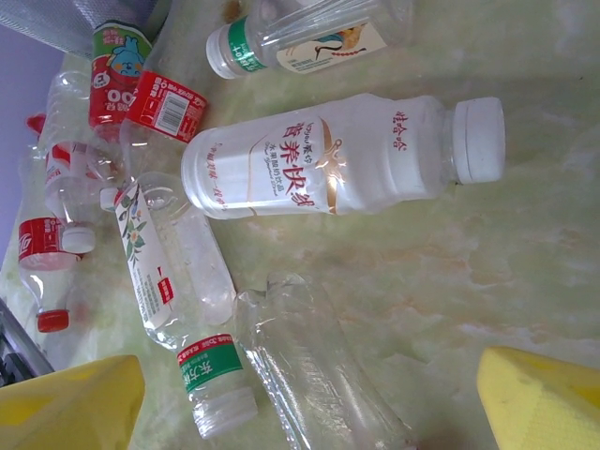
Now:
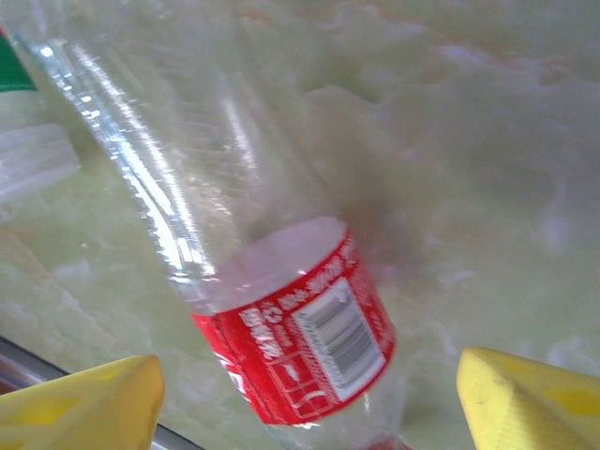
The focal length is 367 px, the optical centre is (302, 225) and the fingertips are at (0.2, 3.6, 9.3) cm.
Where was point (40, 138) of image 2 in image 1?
[240, 395]
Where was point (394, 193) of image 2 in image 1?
[455, 427]
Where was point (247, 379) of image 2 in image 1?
out of view
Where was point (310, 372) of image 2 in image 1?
out of view
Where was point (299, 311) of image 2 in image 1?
out of view
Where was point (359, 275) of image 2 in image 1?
out of view
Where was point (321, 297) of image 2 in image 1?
out of view
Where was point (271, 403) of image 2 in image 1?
out of view
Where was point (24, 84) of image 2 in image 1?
[238, 367]
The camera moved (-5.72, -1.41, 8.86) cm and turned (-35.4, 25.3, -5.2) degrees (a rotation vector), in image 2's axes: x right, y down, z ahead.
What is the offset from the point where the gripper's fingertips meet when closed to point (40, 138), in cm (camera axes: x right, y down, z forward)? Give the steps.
In image 1: (240, 395)
Lens distortion: small
Corrected for the turn = (240, 395) rotated by (35.4, -25.3, 5.2) degrees = (49, 147)
Shift in x = 49 - 40 = 9 px, too small to triangulate
Estimated depth ≈ 13.0 cm
Right of the camera = (x - centre x) * depth / focal length = (40 - 302) * 13.0 / 367 = -9.3 cm
Down from the camera = (y - centre y) * depth / focal length = (138 - 225) * 13.0 / 367 = -3.1 cm
Offset = (right, down, depth) - fingertips = (-9.3, -3.1, 13.0) - (0.2, 3.6, 9.3) = (-9.5, -6.7, 3.7) cm
Between the fingers? no
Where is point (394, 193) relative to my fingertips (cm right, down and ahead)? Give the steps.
In image 1: (455, 427)
Lens distortion: small
Corrected for the turn = (455, 427) rotated by (35.4, -25.3, 5.2) degrees = (267, 179)
Shift in x = 267 - 394 = -127 px
Pixels from centre = 267 - 302 = -35 px
Depth = (focal length * move right - pixels from centre * move ahead) / shift = (367 * (-5.72) - (-35) * 8.86) / (-127) = (-2099.24 - (-310.1)) / (-127) = -1789.14 / (-127) = 14.1 cm
Right of the camera = (x - centre x) * depth / focal length = (394 - 302) * 14.1 / 367 = 3.5 cm
Down from the camera = (y - centre y) * depth / focal length = (193 - 225) * 14.1 / 367 = -1.2 cm
Offset = (right, down, depth) - fingertips = (3.5, -1.2, 14.1) - (0.2, 3.6, 9.3) = (3.3, -4.8, 4.8) cm
Between the fingers? no
